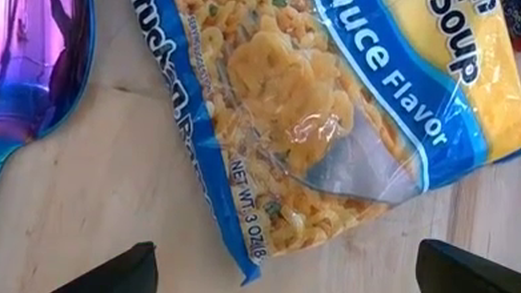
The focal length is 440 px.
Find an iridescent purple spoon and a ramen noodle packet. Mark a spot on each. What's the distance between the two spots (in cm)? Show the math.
Iridescent purple spoon: pixel (17, 5), depth ≈ 11.4 cm
Ramen noodle packet: pixel (335, 56), depth ≈ 11.8 cm
Difference in the image plane ≈ 8.5 cm
Depth difference = 11.8 − 11.4 = 0.4 cm
Distance = √(difference in the image plane² + depth difference²) = √(8.5² + 0.4²) = 8.5 cm
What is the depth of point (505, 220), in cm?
15.7
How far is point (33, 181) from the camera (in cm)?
13.3
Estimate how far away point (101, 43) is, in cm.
14.2
